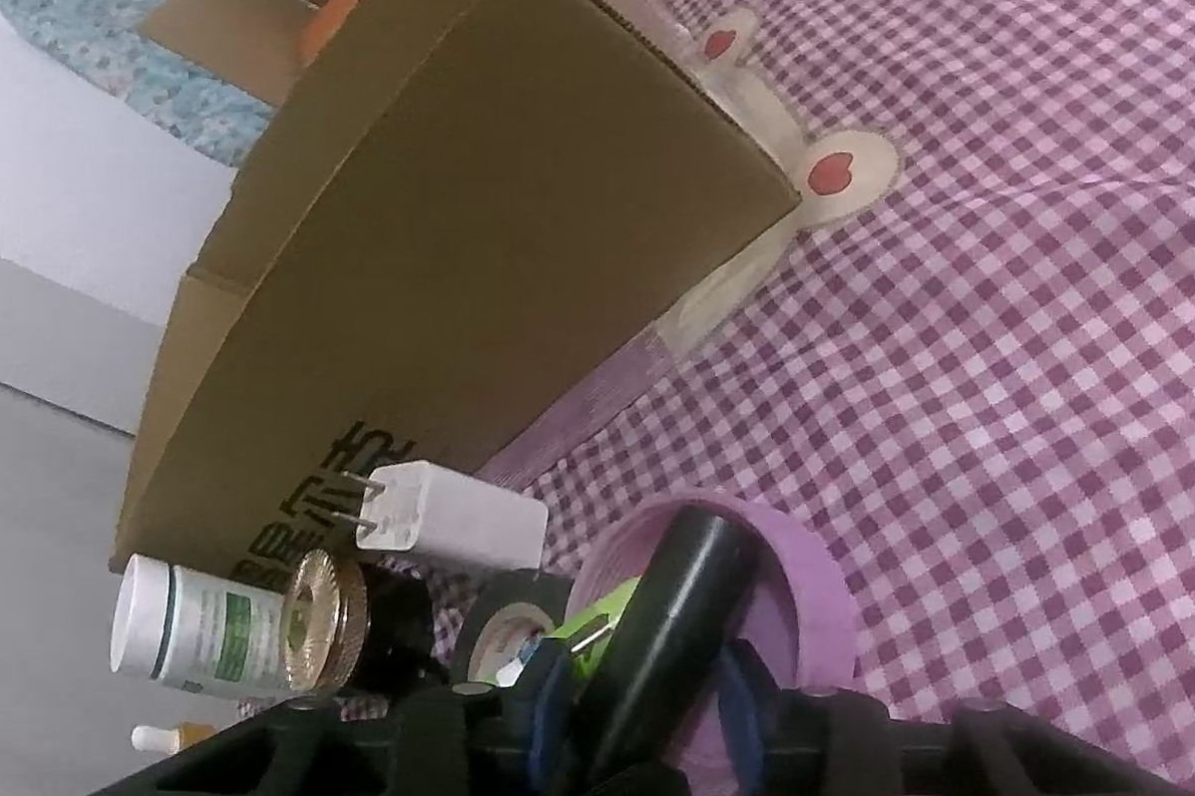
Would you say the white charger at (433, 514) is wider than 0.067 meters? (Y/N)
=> N
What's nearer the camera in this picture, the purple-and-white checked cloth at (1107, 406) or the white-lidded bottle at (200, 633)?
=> the purple-and-white checked cloth
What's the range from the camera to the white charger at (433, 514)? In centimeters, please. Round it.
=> 21 centimeters
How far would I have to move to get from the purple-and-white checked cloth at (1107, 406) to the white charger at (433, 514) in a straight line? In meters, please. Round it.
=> 0.18 meters
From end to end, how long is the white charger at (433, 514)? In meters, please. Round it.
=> 0.06 meters
